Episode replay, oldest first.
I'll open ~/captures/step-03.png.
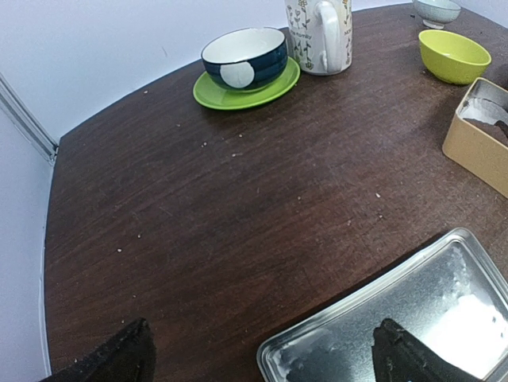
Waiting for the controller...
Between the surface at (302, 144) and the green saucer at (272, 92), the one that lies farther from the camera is the green saucer at (272, 92).
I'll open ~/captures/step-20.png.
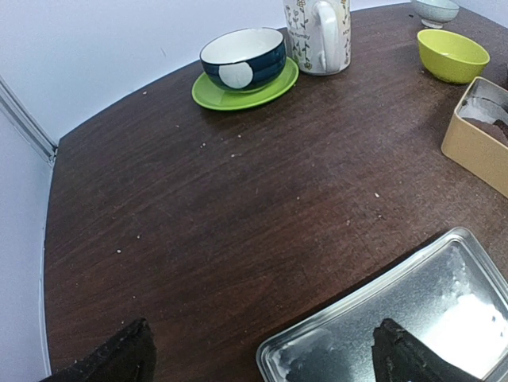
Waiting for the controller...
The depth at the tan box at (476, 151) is 8 inches.
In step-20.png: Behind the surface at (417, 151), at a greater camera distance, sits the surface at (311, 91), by 3 inches.
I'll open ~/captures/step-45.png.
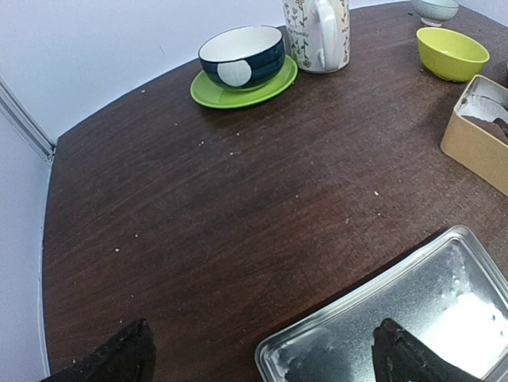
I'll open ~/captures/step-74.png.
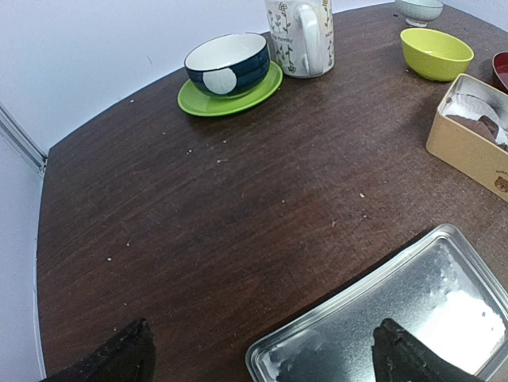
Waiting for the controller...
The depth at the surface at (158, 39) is 17 inches.
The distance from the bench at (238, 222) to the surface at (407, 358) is 7 inches.
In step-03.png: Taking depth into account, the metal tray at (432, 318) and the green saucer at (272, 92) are 12 inches apart.
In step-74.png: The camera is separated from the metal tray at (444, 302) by 6 inches.
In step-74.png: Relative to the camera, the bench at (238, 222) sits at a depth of 9 inches.
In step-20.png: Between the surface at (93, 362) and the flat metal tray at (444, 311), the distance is 8 inches.
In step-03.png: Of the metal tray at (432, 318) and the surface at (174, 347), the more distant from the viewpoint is the surface at (174, 347).
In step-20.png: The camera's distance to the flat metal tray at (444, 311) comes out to 6 inches.
